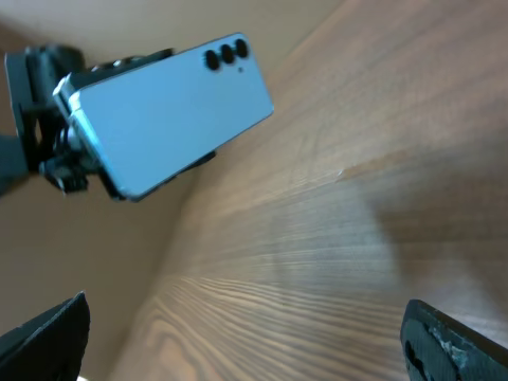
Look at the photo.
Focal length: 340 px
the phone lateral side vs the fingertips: left
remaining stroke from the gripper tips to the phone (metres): 0.14
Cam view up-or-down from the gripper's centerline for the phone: up
